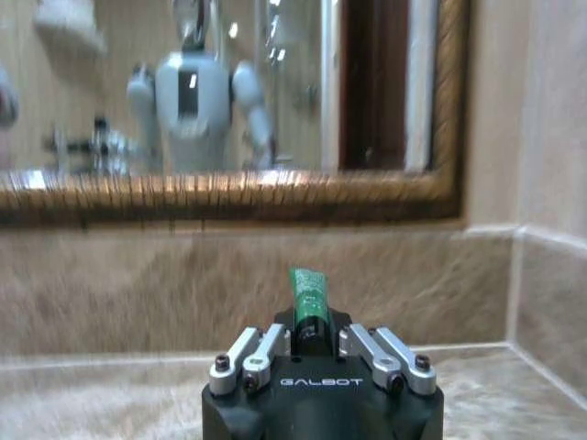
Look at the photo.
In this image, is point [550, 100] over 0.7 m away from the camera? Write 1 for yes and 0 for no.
0
